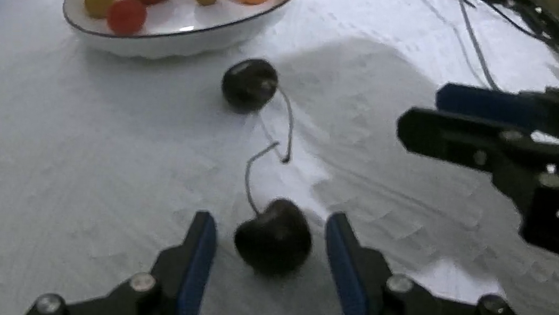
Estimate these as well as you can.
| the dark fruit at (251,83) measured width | 1.1 inches |
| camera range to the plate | 8.4 inches |
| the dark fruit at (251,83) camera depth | 6.0 inches |
